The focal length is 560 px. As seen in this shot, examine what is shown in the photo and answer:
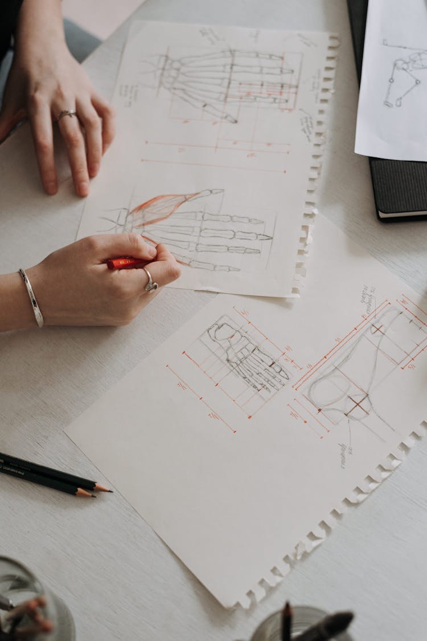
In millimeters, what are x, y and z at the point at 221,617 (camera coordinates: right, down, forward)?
(8, 307, 575)

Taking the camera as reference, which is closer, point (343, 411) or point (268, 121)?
point (343, 411)

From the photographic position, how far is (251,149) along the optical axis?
81cm

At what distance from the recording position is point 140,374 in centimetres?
69

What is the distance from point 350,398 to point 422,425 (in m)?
0.08

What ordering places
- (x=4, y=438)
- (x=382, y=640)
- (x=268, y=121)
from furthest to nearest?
(x=268, y=121), (x=4, y=438), (x=382, y=640)

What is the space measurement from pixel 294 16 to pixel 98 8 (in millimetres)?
1412

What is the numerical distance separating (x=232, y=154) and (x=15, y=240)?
0.33 m

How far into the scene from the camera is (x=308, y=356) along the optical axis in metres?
0.68

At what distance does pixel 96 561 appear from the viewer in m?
0.61

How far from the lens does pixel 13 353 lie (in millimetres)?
720

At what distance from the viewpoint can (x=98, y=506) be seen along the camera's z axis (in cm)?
63

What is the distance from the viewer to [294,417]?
65cm

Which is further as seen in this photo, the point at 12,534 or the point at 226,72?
the point at 226,72

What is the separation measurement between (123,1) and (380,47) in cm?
153

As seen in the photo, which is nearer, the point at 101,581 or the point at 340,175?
the point at 101,581

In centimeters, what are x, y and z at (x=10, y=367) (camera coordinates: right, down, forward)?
(-26, 6, 71)

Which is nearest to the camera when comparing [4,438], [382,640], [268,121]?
[382,640]

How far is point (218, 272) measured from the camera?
74cm

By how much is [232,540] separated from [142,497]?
11 centimetres

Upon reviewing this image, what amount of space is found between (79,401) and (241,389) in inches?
7.9

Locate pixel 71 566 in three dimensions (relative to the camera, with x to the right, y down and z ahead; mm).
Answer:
(-155, 268, 606)

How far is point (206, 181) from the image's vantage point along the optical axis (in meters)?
0.79
